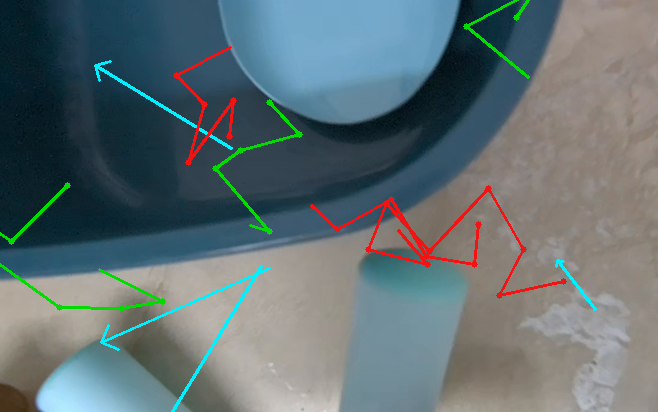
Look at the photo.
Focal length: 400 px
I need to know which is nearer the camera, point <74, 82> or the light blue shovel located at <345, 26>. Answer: The light blue shovel located at <345, 26>.
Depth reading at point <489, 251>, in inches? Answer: About 4.9 inches.
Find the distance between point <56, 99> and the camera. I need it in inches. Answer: About 6.0 inches.
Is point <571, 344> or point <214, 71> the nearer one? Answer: Point <571, 344>.
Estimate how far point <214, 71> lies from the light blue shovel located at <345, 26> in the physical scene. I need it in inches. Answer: About 2.0 inches.
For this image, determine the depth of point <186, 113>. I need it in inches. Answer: About 5.8 inches.
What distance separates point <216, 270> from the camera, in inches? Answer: About 6.0 inches.
